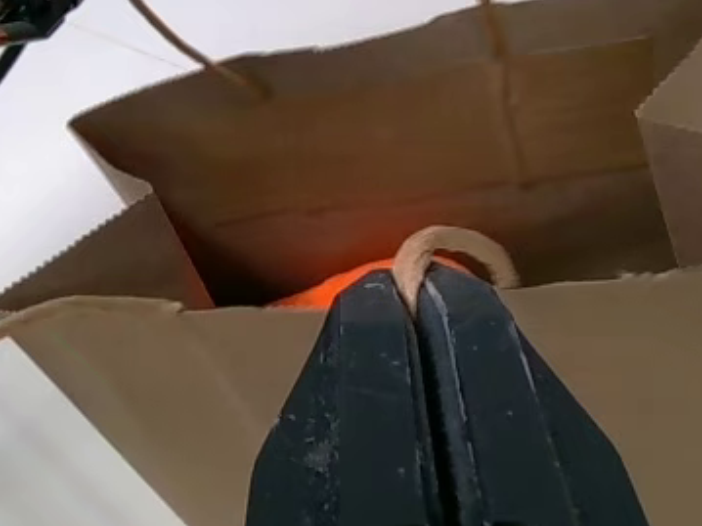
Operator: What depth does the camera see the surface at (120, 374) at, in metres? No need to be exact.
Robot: about 0.19 m
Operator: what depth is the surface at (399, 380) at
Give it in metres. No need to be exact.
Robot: about 0.07 m
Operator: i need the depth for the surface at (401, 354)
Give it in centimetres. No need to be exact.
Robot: about 7 cm
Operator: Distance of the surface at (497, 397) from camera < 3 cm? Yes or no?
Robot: no
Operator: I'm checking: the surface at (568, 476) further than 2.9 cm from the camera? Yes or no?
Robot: yes
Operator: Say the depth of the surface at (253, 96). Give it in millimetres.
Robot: about 251 mm
